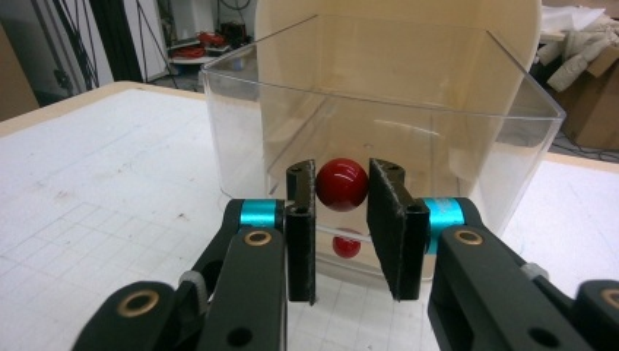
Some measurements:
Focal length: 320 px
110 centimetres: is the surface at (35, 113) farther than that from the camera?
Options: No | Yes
No
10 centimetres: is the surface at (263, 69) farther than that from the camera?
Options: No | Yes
Yes
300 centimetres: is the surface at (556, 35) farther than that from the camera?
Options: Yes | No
No
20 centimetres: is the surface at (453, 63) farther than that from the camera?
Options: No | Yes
Yes
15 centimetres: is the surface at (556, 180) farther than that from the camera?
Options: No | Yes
Yes
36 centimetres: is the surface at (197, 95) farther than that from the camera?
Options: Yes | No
Yes
